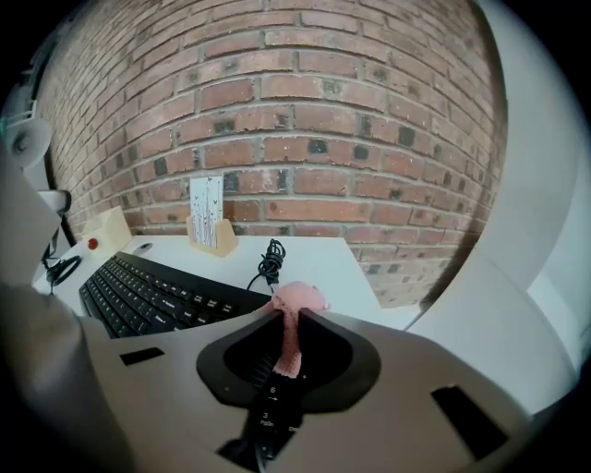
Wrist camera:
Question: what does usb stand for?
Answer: universal serial bus

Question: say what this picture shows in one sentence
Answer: it's a wide view from a gripper working at a white desk with a keyboard on it, up against a brick wall.

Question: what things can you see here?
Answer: a black keyboard, a coiled black cable, a card in a small holder, a pale box with a red button, something pink and fuzzy in the gripper, and a brick wall.

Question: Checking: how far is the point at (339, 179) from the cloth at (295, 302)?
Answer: Somewhere around 24.5 centimetres.

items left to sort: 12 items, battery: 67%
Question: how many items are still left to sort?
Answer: there are 12 items left to sort.

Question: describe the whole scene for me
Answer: a gripper is holding something soft and pink over a white desk, with a black keyboard on the left and a bundled black cable behind it. a patterned card stands in a small tan holder near a red brick wall. the view is round and dark at the corners, like a fisheye lens.

